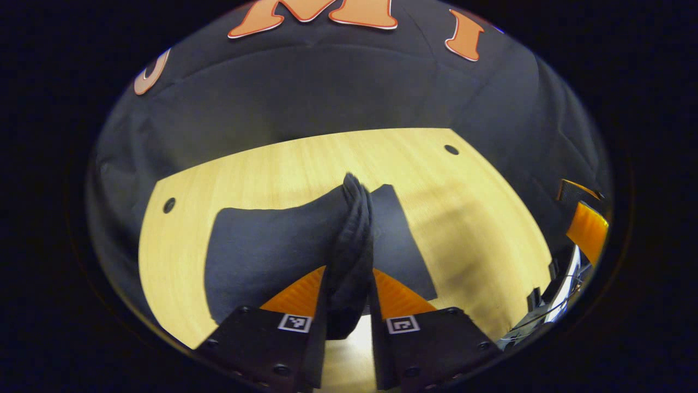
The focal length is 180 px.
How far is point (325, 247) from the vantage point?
215 mm

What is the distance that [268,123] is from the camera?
32.6 cm

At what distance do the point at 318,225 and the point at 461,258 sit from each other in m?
0.235

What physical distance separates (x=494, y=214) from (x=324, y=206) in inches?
14.01

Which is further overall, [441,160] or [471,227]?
[441,160]

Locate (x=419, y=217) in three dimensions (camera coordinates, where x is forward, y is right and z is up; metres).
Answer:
(0.273, 0.118, -0.034)

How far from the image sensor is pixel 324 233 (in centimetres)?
22.7

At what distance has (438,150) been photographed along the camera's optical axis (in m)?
0.394

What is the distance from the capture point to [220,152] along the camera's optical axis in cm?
33.6

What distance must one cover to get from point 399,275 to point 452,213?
169 millimetres

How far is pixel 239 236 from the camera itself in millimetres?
224

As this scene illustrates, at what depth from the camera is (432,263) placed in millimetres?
222

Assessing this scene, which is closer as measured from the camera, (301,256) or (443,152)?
(301,256)

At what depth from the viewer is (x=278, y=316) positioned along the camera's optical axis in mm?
65

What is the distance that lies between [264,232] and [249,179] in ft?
0.480

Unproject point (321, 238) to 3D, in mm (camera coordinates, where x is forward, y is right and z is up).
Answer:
(224, -36, -59)

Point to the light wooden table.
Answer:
(305,158)

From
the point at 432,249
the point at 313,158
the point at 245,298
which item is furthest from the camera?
the point at 313,158

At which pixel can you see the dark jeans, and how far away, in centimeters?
(262,251), 21.3 centimeters
